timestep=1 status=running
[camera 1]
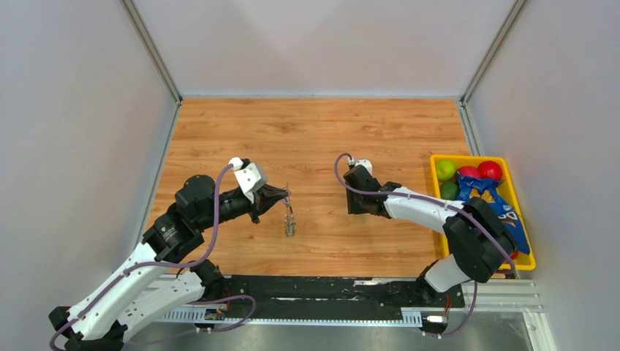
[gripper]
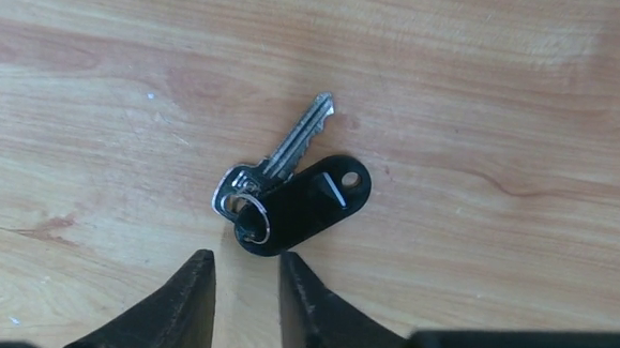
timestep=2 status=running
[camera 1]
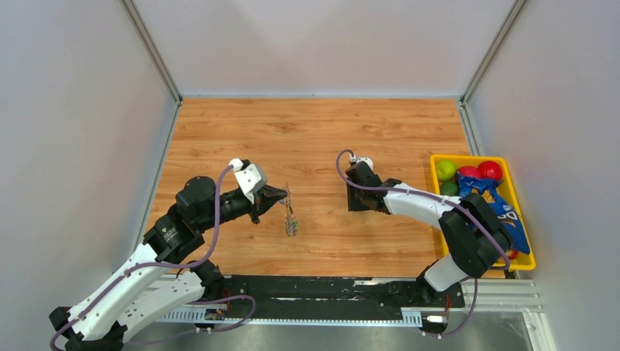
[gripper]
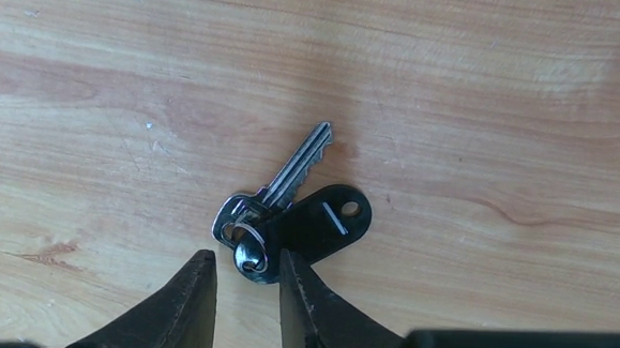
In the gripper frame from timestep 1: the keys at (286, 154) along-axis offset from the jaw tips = 1.1 inches.
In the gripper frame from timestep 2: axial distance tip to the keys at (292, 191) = 0.7 inches.
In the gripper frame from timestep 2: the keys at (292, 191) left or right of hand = Right.
